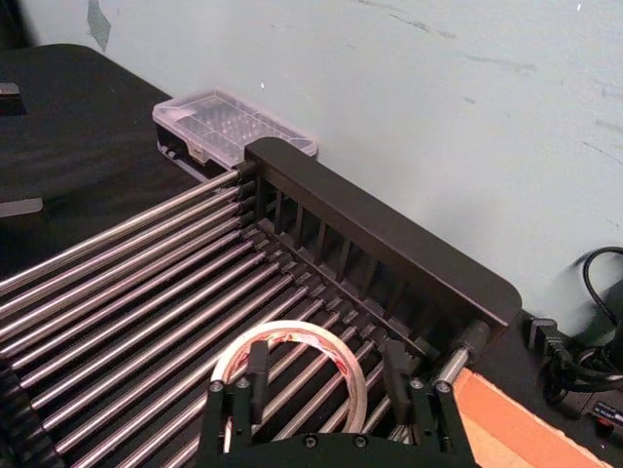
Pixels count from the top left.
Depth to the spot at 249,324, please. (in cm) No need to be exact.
28 centimeters.
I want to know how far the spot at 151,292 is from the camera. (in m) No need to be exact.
0.29 meters.
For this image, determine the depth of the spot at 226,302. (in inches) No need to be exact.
11 inches.
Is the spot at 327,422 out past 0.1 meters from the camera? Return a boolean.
True
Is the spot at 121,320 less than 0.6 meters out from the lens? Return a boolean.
True
